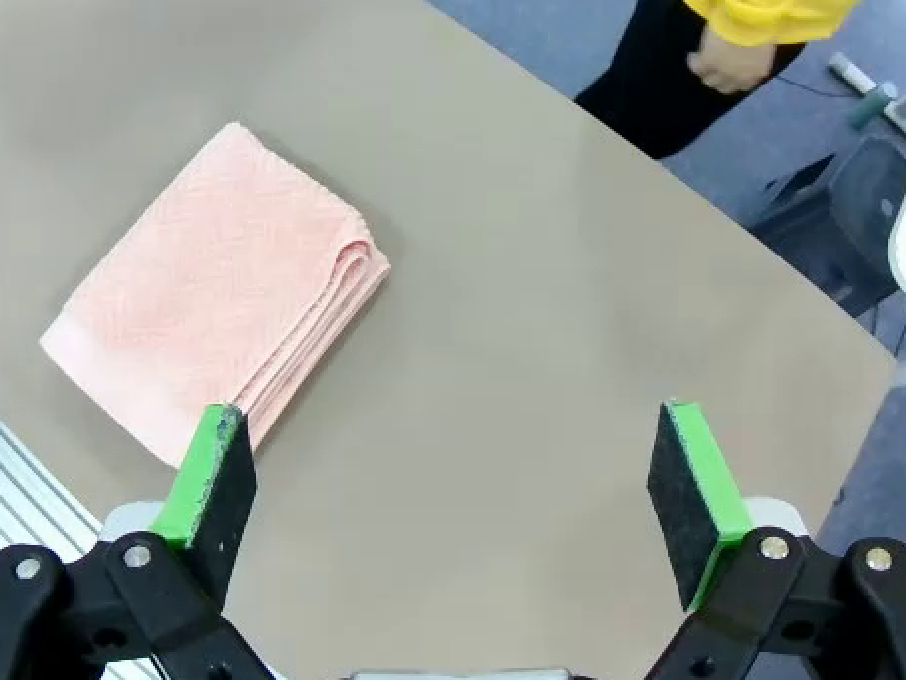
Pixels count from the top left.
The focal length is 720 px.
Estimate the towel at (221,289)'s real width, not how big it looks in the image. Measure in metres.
Roughly 0.260 metres
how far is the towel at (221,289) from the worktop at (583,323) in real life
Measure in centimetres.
Roughly 32.2 centimetres
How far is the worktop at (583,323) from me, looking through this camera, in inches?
Roughly 25.5 inches
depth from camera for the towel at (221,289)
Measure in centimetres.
Roughly 57.9 centimetres
